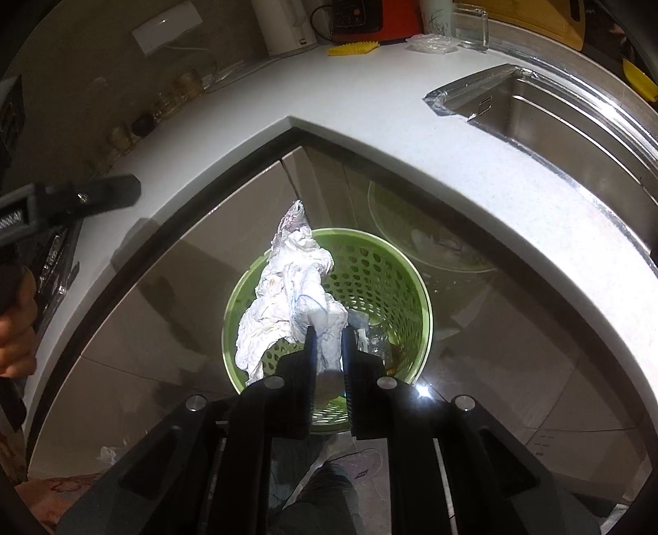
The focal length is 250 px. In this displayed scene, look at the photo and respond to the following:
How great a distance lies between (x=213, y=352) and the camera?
45.9 centimetres

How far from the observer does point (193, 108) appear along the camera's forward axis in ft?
1.504

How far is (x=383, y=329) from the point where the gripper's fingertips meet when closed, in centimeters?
39.1

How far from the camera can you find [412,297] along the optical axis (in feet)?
1.012

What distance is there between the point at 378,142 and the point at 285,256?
13.1 centimetres

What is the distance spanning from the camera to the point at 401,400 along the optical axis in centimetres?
6.8

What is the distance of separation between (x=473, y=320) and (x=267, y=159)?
0.320m

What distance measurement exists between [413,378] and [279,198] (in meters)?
0.291

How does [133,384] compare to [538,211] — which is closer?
[538,211]

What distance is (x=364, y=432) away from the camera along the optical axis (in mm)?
64

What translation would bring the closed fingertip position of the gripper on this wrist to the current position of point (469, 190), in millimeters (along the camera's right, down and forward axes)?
(95, -91, 18)

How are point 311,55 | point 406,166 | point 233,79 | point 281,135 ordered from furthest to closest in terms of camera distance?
point 233,79, point 311,55, point 281,135, point 406,166

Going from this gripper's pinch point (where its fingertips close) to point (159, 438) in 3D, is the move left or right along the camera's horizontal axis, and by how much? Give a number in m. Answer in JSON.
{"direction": "left", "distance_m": 0.047}

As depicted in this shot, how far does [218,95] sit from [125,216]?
383 mm

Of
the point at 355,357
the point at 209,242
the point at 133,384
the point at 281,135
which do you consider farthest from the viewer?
the point at 133,384

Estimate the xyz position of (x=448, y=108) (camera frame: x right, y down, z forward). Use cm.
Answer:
(14.6, -19.9, 23.7)

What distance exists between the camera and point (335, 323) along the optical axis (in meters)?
0.120

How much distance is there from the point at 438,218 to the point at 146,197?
346 mm

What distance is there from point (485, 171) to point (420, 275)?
0.179 metres

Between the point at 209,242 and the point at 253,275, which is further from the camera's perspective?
the point at 253,275

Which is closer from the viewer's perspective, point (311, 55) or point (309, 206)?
point (309, 206)

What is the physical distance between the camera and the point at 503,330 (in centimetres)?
21.0

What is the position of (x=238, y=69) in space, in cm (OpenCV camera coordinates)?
(-28.5, -64.0, 58.0)

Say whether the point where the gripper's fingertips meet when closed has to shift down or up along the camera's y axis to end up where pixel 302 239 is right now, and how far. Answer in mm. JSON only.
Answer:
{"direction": "up", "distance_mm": 55}

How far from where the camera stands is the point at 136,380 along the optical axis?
0.348 metres

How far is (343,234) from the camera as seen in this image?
0.350 metres

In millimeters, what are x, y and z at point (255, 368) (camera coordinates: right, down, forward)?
(-41, 54, 130)
